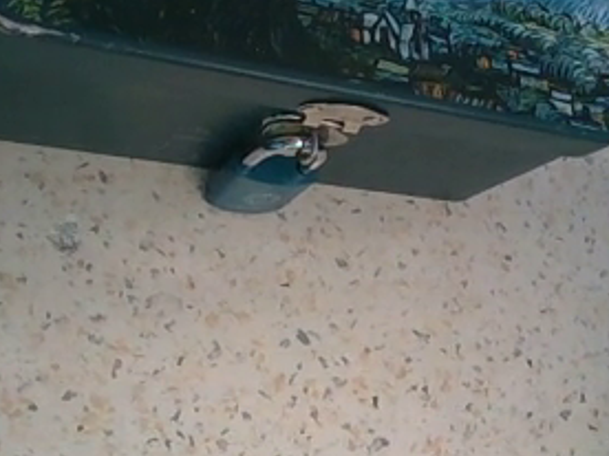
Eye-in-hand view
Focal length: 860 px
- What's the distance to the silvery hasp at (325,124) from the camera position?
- roughly 20.8 centimeters
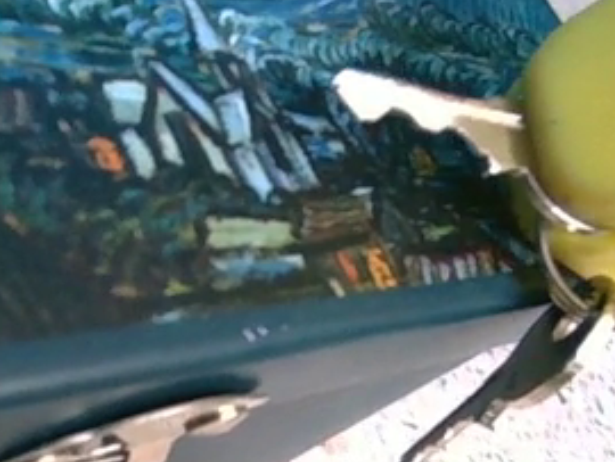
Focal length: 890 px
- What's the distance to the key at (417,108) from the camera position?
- roughly 7.7 centimeters
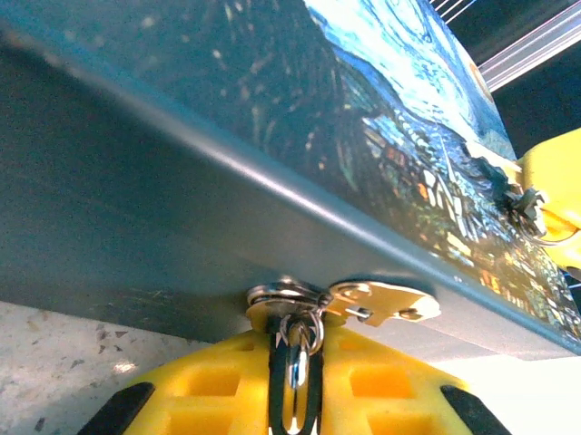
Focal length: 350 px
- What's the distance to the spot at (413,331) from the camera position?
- roughly 9.1 centimeters
